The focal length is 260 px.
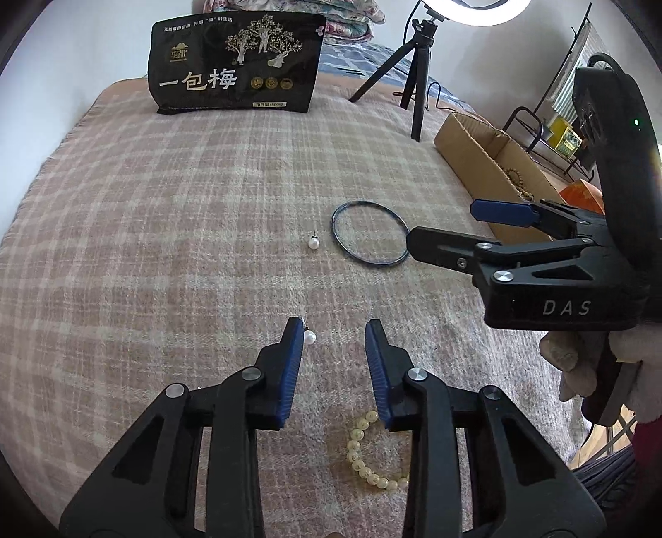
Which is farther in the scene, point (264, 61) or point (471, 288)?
point (264, 61)

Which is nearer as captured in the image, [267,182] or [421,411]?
[421,411]

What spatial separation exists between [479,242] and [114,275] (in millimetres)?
234

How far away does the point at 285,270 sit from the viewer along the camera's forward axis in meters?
0.18

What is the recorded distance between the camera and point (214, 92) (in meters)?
0.26

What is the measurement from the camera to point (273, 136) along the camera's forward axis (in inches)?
10.37

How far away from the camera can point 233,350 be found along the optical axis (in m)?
0.14

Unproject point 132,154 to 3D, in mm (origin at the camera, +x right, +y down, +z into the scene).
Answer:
(-228, -121, 206)

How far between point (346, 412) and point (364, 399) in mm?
14

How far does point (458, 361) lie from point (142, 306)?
23.1 cm

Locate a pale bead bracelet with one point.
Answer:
(364,451)

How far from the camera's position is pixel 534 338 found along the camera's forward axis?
19.2 cm

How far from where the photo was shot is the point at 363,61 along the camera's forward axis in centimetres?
67.7

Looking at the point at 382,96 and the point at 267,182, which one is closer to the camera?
the point at 267,182

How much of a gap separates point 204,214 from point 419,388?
0.19 metres

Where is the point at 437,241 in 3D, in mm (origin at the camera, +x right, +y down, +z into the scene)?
(52, -10, 120)

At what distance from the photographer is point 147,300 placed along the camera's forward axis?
0.14m

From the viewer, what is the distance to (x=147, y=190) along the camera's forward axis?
0.611 feet

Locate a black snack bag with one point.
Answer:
[236, 62]
